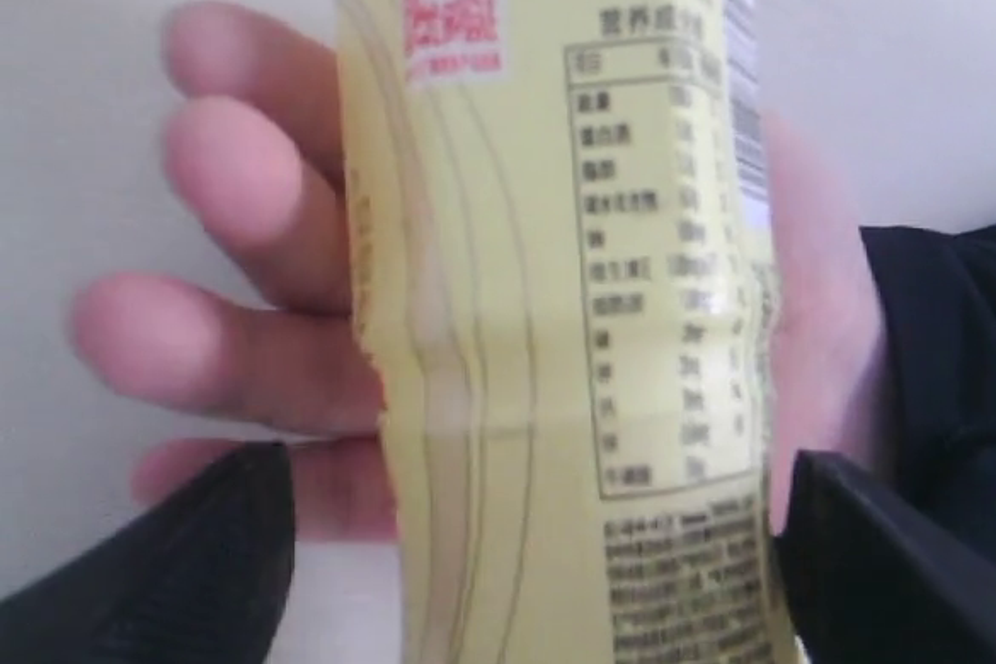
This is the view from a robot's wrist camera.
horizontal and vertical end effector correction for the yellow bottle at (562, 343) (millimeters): right: 1, up: 34
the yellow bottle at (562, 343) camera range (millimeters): 90
